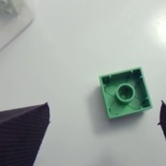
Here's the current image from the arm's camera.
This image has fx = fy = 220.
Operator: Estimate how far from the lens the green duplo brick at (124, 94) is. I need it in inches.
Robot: Roughly 6.2 in.
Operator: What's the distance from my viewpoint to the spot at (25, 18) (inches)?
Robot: I'd estimate 7.2 in.
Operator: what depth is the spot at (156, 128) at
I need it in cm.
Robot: 16.2 cm or so.
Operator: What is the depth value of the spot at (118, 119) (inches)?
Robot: Around 6.5 in.
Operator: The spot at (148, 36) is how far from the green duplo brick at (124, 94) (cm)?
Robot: That's roughly 6.0 cm.
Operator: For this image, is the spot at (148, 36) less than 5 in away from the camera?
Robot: No
